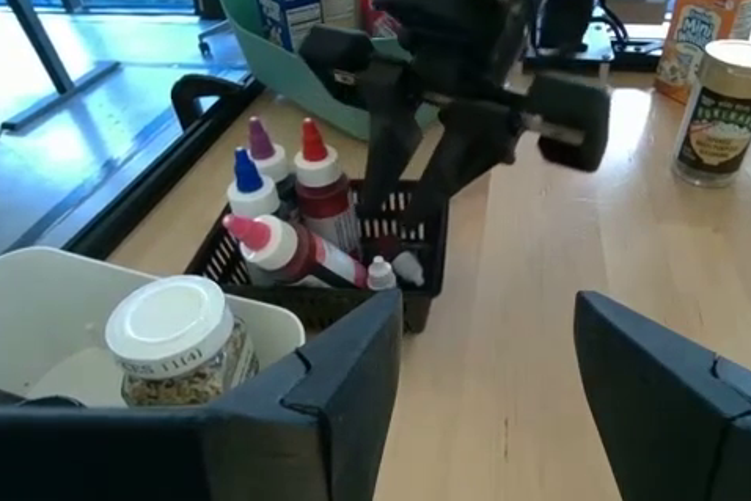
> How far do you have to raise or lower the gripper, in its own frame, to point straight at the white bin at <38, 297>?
down: 3.3 inches
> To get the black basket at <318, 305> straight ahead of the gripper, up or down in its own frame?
down
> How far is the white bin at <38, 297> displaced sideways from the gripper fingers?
left: 9.5 inches
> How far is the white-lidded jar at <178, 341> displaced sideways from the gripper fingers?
left: 4.2 inches
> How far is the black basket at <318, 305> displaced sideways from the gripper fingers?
left: 3.3 inches
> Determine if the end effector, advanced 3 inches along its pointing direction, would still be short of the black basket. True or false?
true
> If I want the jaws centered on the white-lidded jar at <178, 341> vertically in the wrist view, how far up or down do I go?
down: 2.0 inches
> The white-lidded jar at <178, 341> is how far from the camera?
approx. 7.4 inches
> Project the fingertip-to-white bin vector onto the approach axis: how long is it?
approx. 6.3 inches
